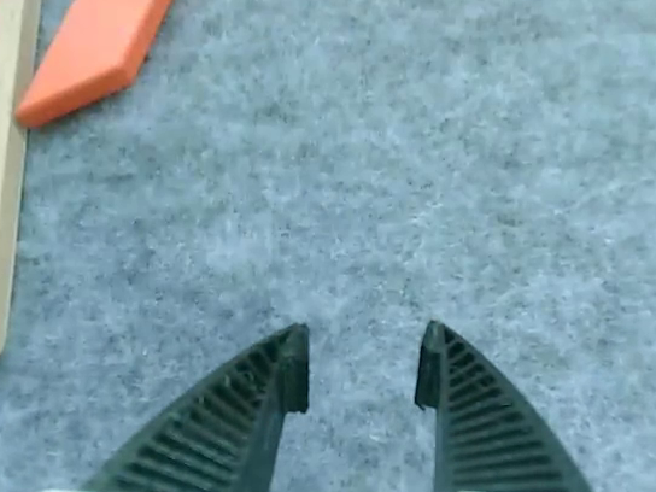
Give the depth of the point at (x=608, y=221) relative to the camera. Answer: 148 mm
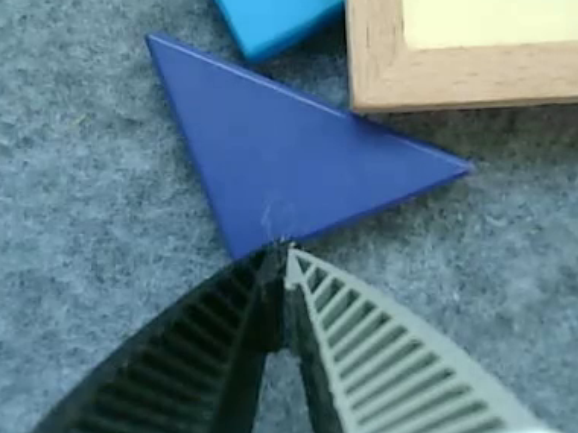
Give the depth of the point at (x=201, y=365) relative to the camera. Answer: 97 mm
